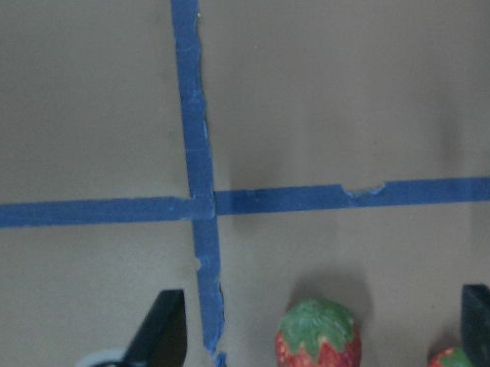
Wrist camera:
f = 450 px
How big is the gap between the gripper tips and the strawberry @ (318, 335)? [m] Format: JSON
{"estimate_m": 0.014}

